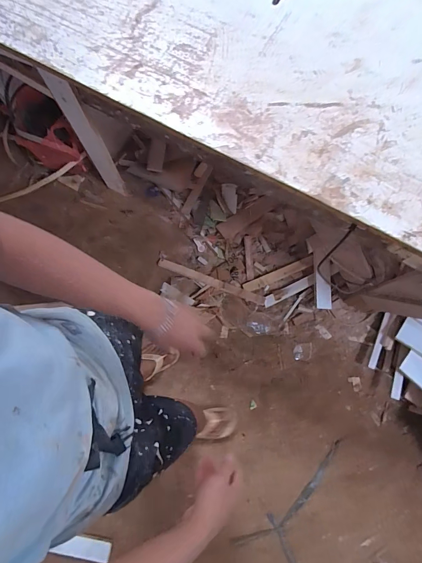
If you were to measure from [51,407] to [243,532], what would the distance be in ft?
4.667

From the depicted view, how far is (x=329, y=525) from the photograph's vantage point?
1338 mm

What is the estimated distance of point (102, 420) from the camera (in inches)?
18.15

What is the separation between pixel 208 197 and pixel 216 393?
0.941 metres

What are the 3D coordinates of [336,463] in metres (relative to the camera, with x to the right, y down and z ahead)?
(0.544, 0.788, 1.397)

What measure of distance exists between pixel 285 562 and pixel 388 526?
0.464 metres

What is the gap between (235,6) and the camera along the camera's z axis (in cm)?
80.4

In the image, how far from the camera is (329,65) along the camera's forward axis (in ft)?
2.502

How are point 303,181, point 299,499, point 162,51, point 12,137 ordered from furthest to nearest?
point 12,137
point 299,499
point 162,51
point 303,181

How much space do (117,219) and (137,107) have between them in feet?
3.213

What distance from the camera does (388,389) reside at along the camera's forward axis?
4.704 ft

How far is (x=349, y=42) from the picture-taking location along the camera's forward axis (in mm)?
798

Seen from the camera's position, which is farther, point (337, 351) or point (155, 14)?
point (337, 351)

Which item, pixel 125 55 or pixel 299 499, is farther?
pixel 299 499

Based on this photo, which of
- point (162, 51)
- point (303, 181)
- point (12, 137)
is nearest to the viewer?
point (303, 181)

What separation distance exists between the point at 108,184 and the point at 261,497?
1.619 metres

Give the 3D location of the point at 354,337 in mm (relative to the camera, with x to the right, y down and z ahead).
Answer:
(653, 254, 1462)

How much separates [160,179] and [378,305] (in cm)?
116.3

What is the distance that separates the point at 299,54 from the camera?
76.3 centimetres

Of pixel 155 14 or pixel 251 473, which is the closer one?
pixel 155 14

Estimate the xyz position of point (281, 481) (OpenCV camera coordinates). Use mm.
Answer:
(301, 858, 1381)

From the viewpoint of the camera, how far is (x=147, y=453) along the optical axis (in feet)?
1.918

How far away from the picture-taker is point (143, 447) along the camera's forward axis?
0.584m
